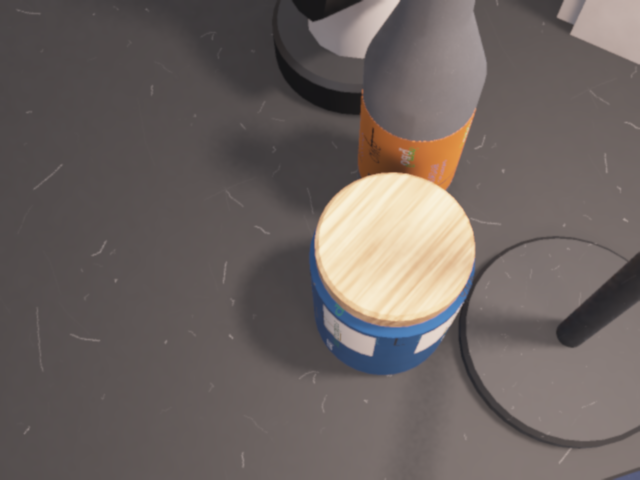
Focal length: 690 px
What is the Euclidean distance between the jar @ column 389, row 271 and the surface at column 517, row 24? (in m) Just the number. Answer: 0.286
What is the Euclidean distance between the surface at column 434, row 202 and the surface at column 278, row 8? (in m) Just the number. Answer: 0.223
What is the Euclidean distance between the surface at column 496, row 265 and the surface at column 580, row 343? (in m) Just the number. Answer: 0.067
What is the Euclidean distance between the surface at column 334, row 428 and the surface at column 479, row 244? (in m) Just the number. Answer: 0.150
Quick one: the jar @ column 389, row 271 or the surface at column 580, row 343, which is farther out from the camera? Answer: surface at column 580, row 343
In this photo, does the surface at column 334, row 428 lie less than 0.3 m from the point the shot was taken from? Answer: no
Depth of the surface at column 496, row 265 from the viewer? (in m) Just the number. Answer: 0.431
